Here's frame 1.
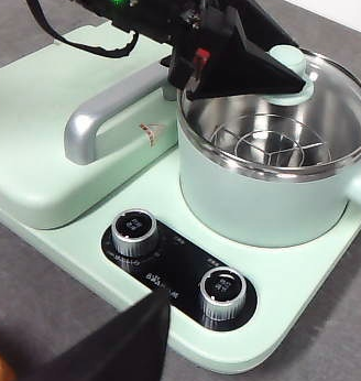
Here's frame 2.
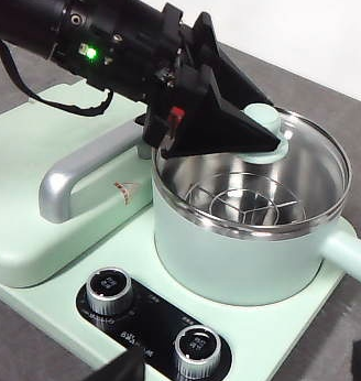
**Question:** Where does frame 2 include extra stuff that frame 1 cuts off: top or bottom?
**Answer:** top

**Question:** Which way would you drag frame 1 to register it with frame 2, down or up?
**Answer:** down

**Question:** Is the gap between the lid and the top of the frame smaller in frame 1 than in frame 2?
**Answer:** yes

